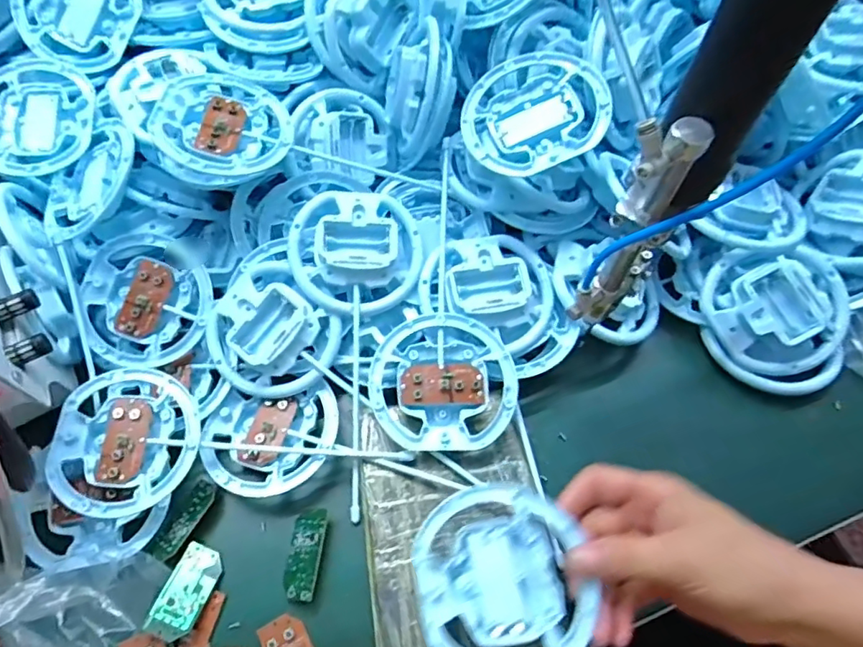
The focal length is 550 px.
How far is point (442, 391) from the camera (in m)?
0.401
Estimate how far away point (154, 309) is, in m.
0.432
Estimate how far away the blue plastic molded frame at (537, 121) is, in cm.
41.7
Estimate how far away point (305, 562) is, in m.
0.383
